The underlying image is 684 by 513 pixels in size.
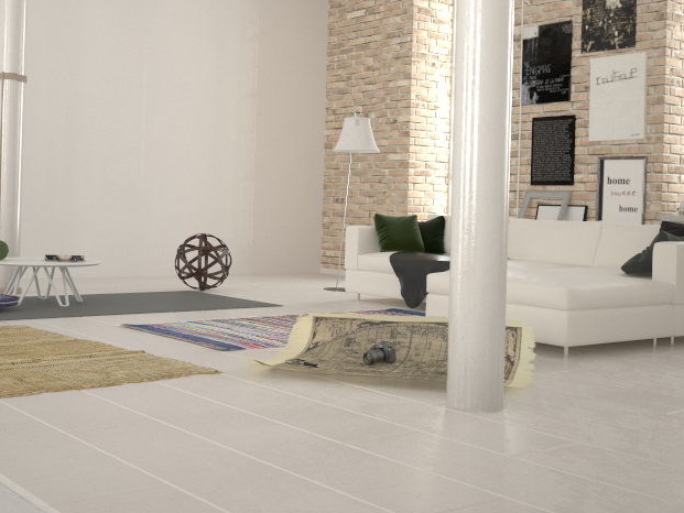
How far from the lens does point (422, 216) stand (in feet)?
37.5

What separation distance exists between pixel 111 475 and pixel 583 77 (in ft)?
24.5

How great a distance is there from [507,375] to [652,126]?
4606 millimetres

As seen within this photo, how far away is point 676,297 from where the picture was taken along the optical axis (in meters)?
6.39

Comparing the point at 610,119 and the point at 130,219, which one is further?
the point at 130,219

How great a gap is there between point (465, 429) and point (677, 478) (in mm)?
833

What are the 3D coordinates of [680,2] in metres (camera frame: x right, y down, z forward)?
(3.02, -2.28, 8.87)

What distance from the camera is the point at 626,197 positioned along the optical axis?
9094 millimetres

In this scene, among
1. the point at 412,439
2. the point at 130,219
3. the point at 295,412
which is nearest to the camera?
the point at 412,439

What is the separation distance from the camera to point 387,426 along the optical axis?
383 centimetres

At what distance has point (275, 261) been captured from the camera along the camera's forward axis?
1207cm

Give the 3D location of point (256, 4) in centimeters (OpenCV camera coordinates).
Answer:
(-104, -303, 1164)

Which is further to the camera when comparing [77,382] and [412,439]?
[77,382]

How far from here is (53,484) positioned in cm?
287

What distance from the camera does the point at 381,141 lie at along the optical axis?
1161 centimetres

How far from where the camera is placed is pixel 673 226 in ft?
23.6

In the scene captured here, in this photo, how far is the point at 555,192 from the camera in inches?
381

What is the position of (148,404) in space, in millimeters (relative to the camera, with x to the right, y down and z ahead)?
(-801, 609, 4053)

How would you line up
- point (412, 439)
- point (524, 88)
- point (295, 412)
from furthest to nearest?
point (524, 88), point (295, 412), point (412, 439)

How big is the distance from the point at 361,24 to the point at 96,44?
331 centimetres

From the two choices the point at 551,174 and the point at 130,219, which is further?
the point at 130,219

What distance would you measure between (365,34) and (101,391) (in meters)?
8.32

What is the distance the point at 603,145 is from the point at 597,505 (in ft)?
22.4
